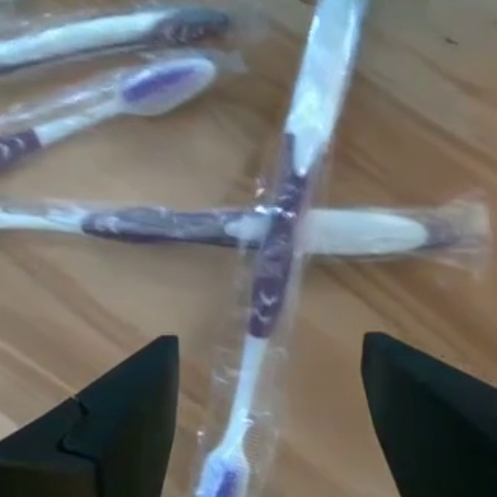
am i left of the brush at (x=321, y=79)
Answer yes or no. yes
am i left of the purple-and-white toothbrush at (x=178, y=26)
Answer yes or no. no
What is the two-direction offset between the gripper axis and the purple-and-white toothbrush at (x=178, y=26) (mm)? left 29 millimeters and up 74 millimeters
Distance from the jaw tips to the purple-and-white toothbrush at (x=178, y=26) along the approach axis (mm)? approximately 88 millimeters
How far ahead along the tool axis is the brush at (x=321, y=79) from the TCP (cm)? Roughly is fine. approximately 6 centimeters
